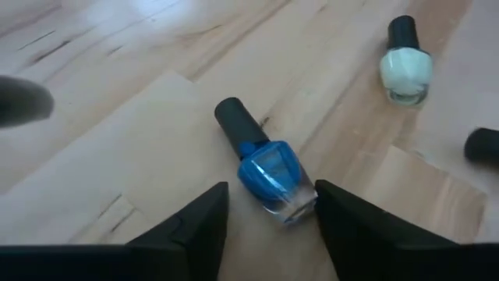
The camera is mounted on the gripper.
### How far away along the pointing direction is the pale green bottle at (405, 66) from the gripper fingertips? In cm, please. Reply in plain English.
Along where the gripper points, the separation between its tips and the pale green bottle at (405, 66) is 4.7 cm.

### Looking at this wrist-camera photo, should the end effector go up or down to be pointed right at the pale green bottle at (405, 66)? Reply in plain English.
In my own camera frame, to point at the pale green bottle at (405, 66) I have to go up.

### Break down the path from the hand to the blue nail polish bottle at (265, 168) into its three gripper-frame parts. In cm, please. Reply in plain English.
The displacement from the fingertips to the blue nail polish bottle at (265, 168) in the end-effector frame is 0.5 cm to the left, 1.3 cm up and 1.0 cm back.

